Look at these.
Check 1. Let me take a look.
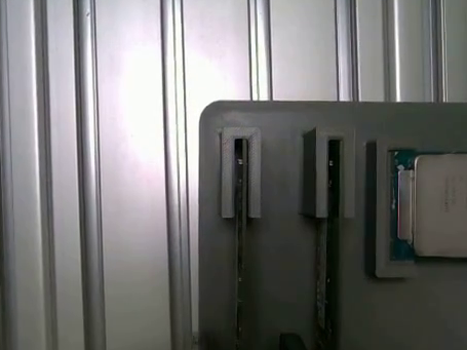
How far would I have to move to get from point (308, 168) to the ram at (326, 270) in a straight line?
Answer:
4.3 cm
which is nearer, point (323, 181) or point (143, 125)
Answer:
point (323, 181)
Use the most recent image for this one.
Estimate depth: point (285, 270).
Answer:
17.6 cm
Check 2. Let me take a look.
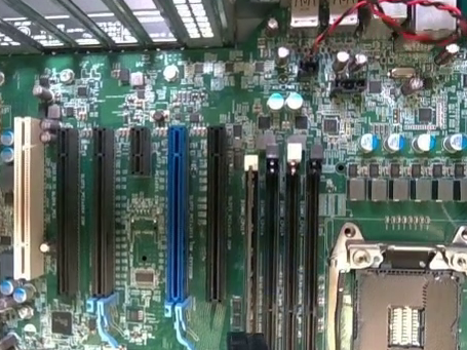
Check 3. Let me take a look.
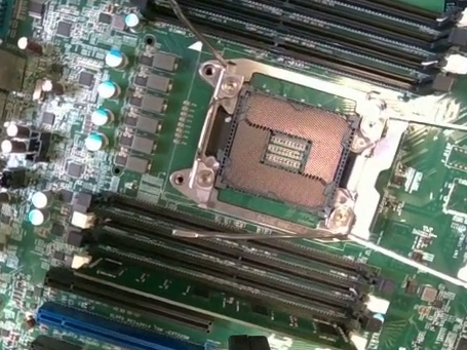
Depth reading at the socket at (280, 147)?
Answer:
20.5 cm
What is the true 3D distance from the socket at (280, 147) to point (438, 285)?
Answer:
10.9 cm
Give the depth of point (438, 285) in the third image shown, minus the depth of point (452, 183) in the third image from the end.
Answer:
4.2 cm
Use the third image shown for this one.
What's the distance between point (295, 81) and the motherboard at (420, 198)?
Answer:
8.6 cm
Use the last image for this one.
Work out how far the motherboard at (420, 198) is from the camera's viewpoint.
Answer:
20.7 cm
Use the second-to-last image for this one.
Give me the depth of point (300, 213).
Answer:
20.8 cm
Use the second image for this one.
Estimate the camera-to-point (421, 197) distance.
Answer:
20.0 cm
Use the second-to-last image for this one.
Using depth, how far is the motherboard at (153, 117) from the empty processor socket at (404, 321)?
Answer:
16.6 cm
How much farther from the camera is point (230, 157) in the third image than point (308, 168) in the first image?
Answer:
3.3 cm
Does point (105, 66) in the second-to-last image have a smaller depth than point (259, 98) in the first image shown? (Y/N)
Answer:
N
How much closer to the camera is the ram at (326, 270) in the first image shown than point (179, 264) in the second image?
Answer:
3.3 cm
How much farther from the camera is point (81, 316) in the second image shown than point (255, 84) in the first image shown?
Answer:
3.0 cm
